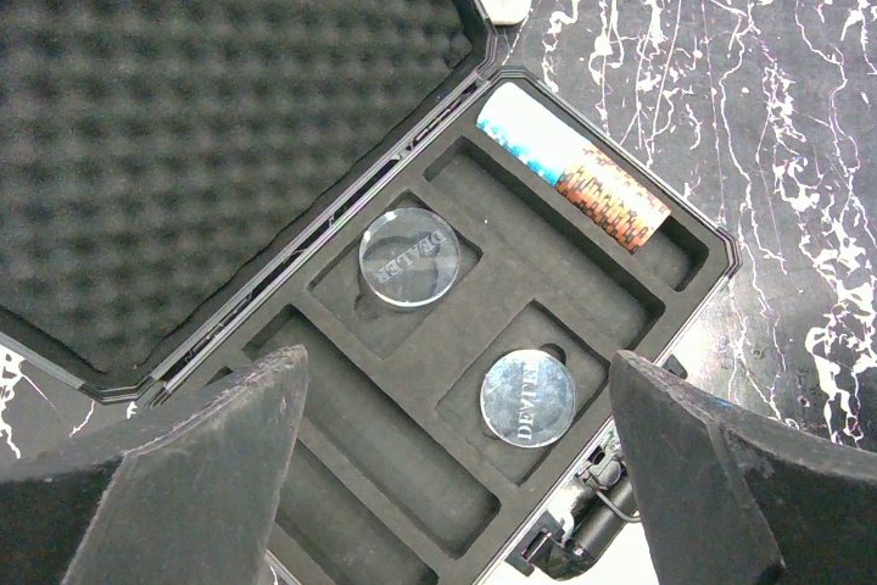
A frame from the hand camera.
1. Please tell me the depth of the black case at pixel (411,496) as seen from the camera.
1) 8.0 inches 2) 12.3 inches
2)
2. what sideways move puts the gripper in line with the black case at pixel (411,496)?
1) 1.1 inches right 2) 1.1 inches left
2)
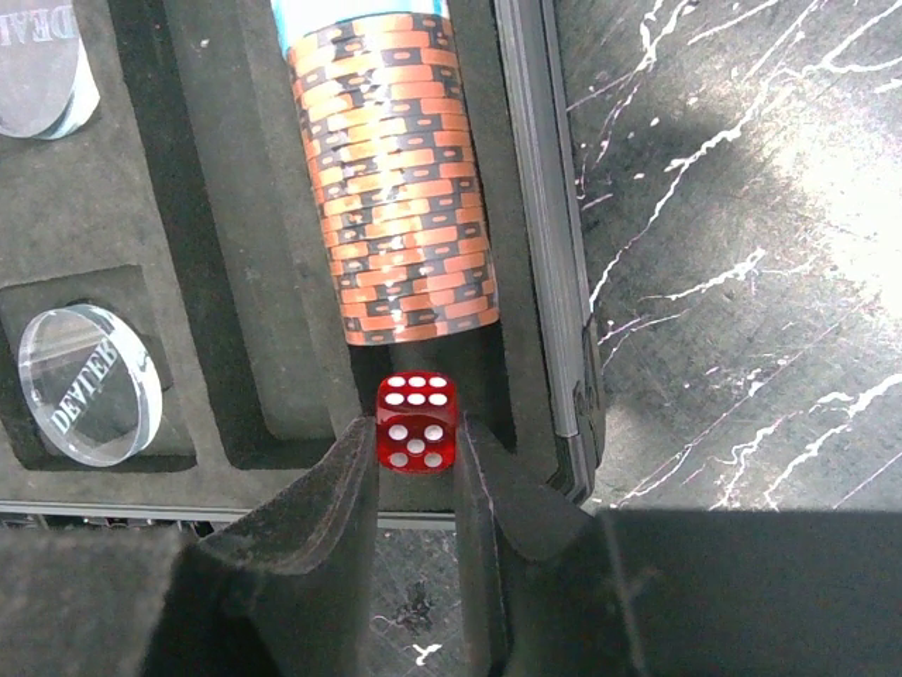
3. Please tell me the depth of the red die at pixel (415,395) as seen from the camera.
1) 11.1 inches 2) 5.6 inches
2)
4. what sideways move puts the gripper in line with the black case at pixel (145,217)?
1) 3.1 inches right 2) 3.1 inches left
2)
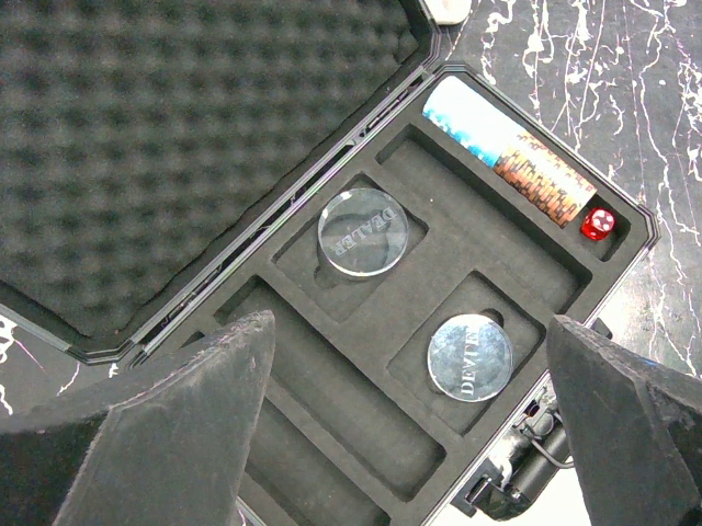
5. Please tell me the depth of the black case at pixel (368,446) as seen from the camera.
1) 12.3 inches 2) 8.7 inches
1)
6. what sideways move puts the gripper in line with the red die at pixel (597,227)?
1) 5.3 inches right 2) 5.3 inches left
1)
